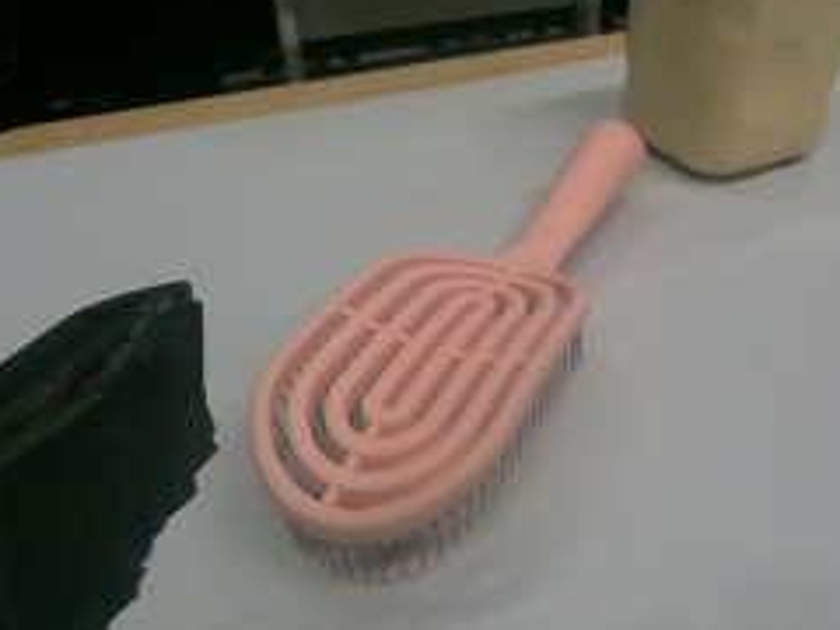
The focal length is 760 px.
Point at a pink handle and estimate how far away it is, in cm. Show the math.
Position in the image: (596, 173)
Edges: (554, 184), (601, 215)
Size in the image = √((601 − 554)² + (215 − 184)²) = 56 px
Real size ≈ 2.2 cm
Depth = focal length × real size / size in the image = 760 × 2.2 / 56 = 29.9 cm
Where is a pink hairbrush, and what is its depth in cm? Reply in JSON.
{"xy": [411, 383], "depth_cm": 20.9}
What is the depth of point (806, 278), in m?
0.298
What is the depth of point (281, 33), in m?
1.639
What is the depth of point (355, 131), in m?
0.413
